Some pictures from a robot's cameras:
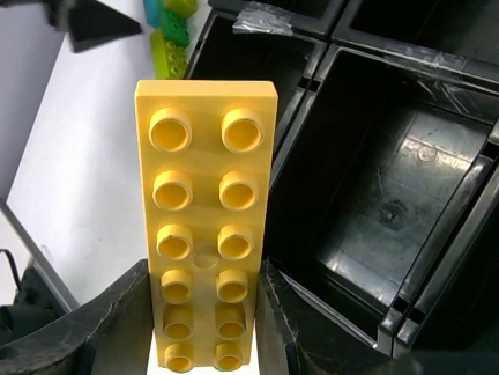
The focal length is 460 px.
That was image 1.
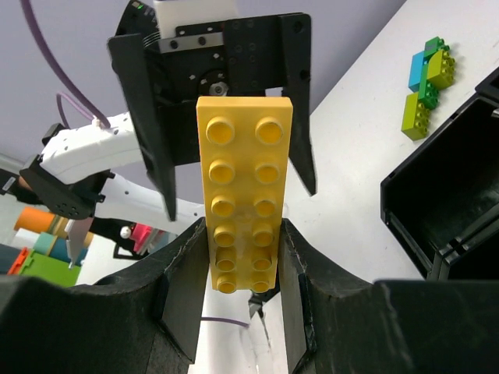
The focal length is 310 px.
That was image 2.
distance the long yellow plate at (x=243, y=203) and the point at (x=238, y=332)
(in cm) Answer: 58.0
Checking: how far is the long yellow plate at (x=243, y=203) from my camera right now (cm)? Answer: 12.1
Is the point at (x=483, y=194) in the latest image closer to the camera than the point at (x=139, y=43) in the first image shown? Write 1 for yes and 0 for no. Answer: 1
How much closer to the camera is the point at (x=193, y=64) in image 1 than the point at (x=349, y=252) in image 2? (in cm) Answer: 10.2
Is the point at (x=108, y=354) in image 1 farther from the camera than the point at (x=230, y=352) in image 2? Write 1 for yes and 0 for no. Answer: 0
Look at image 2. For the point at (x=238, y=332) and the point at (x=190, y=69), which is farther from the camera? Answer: point at (x=238, y=332)
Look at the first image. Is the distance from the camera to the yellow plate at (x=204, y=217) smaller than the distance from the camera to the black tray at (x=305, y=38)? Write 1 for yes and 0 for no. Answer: 1
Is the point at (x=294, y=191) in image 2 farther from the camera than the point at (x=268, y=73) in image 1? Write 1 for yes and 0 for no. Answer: 1
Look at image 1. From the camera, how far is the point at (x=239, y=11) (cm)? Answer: 33.3
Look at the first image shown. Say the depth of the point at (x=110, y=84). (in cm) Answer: 58.0
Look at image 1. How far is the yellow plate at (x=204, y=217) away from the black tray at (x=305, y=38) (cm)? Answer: 21.6
